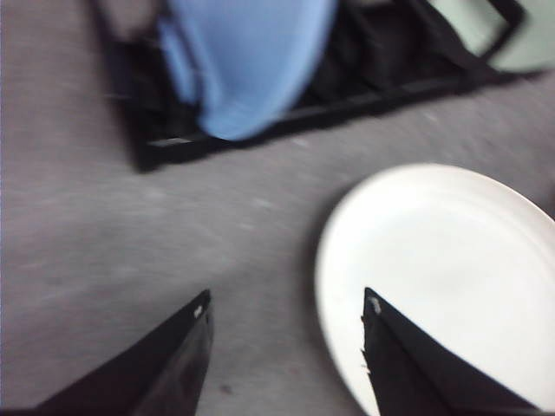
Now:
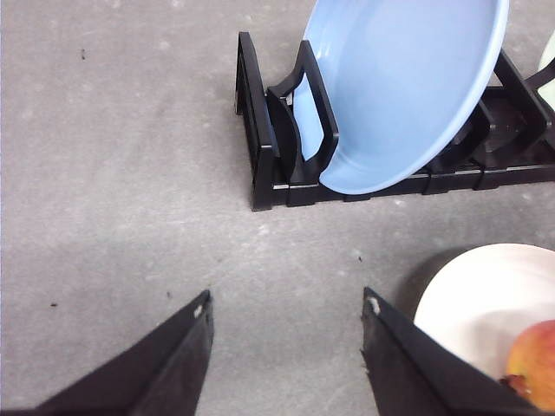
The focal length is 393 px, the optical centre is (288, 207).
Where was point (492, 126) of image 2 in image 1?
[379, 44]
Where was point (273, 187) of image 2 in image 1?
[154, 145]
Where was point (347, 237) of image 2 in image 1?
[248, 186]
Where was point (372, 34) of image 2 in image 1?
out of view
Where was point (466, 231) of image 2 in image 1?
[370, 160]
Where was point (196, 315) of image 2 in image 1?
on the gripper
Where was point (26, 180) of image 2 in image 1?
out of view
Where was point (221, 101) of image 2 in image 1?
[85, 54]
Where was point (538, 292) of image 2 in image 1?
[442, 208]
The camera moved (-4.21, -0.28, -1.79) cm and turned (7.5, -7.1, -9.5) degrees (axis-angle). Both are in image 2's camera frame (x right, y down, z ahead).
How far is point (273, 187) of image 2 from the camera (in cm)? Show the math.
In image 1: (154, 145)
Lens distortion: small
Without the rotation = (154, 145) rotated by (-7.5, 7.1, 9.5) degrees = (215, 182)
Shift in x = 215 - 273 = -58 px
Pixels from centre = 215 - 288 = -73 px
Depth = (focal length * move right - pixels from centre * move ahead) / shift = (393 * (-4.21) - (-73) * (-1.79)) / (-58) = (-1654.53 - 130.67) / (-58) = -1785.2 / (-58) = 30.8 cm
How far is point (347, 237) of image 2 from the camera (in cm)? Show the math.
In image 1: (248, 186)
Lens distortion: small
Without the rotation = (248, 186) rotated by (-7.5, 7.1, 9.5) degrees = (296, 235)
Shift in x = 296 - 347 = -51 px
Pixels from centre = 296 - 288 = 8 px
Depth = (focal length * move right - pixels from centre * move ahead) / shift = (393 * (-4.21) - 8 * (-1.79)) / (-51) = (-1654.53 - (-14.32)) / (-51) = -1640.21 / (-51) = 32.2 cm
